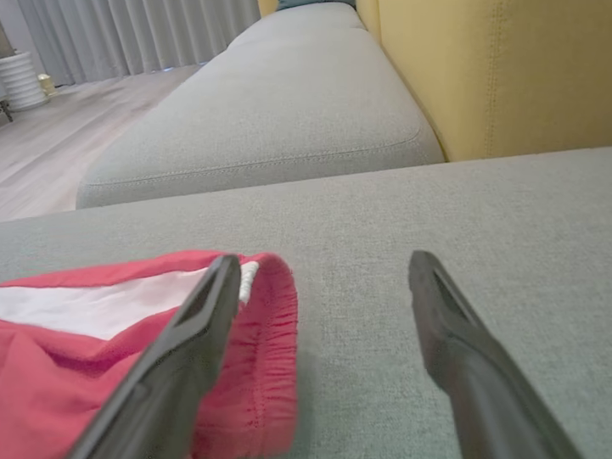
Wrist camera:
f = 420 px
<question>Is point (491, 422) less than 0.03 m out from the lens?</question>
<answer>No.</answer>
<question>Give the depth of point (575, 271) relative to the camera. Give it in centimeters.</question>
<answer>It's 23.0 cm away.</answer>
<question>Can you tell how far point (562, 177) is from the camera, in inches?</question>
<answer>Estimated at 13.2 in.</answer>
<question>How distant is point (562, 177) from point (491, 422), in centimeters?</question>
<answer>33.5 cm or so.</answer>
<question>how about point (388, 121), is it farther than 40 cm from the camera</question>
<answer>Yes.</answer>
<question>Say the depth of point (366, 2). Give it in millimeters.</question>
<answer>I'd estimate 1714 mm.</answer>
